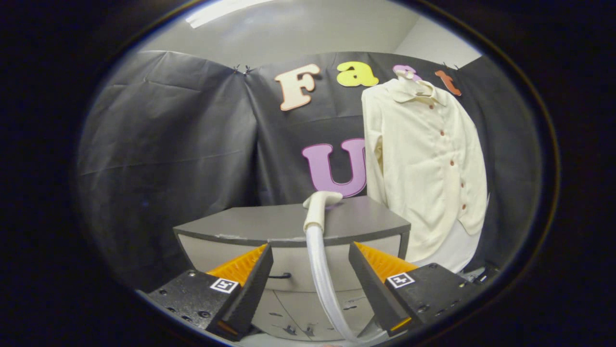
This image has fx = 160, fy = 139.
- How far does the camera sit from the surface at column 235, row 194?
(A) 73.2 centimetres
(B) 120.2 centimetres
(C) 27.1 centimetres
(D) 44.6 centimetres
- (A)
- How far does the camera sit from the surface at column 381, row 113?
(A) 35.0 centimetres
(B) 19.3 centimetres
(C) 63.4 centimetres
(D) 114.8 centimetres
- (A)
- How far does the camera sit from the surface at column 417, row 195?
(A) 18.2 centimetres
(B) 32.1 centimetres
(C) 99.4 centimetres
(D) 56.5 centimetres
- (B)
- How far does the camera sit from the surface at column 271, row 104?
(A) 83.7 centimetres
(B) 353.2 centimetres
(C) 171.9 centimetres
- (A)
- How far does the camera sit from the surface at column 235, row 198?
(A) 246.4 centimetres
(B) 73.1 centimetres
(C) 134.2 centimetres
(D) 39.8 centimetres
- (B)
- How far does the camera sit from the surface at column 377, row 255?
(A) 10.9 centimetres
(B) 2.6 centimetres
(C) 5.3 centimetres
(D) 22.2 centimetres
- (A)
